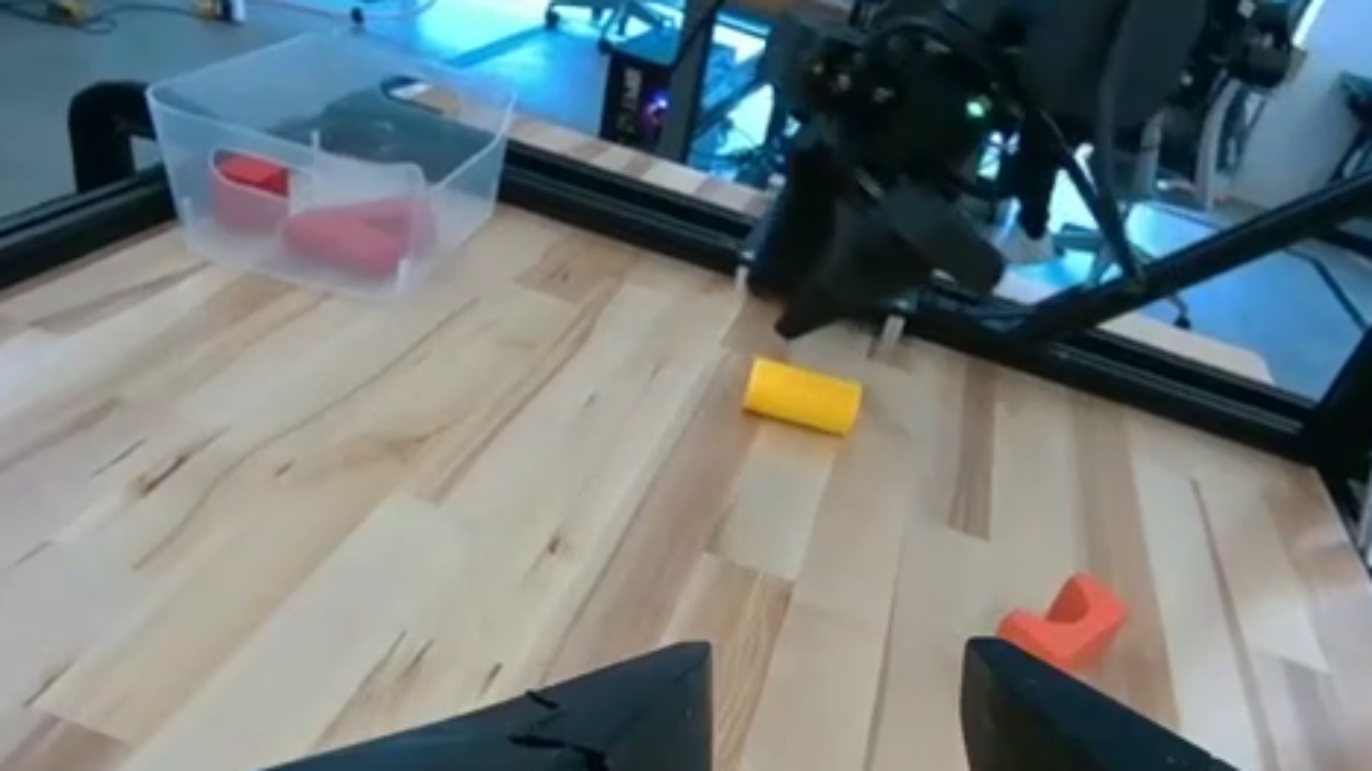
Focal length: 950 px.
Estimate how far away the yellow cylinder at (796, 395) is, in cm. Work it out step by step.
True span: about 6.2 cm
Opposite edges: (748, 383), (858, 411)
Apparent span = sqrt((858 - 748)^2 + (411 - 383)^2) = 114 px
Depth = focal length * true span / apparent span = 950 * 6.2 / 114 = 51.7 cm
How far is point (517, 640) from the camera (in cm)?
35.8
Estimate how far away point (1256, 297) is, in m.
3.43
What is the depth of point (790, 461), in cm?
49.9
